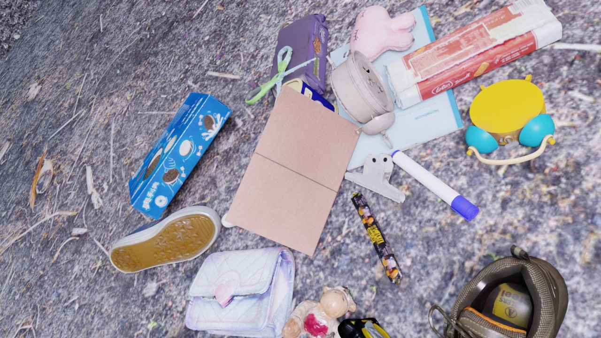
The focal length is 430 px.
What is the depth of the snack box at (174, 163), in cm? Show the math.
Edges: (214, 97), (137, 210)
True span ≈ 26.2 cm
Span in the image = √((214 − 137)² + (210 − 97)²) = 137 px
Depth = focal length × true span / span in the image = 430 × 26.2 / 137 = 82.2 cm
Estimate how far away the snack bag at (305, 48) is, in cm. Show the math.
Edges: (319, 13), (320, 94)
True span ≈ 14.8 cm
Span in the image = √((320 − 319)² + (94 − 13)²) = 81 px
Depth = focal length × true span / span in the image = 430 × 14.8 / 81 = 78.6 cm
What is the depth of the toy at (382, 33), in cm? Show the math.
Edges: (350, 38), (414, 38)
True span ≈ 10.4 cm
Span in the image = 414 − 350 = 64 px
Depth = focal length × true span / span in the image = 430 × 10.4 / 64 = 69.9 cm
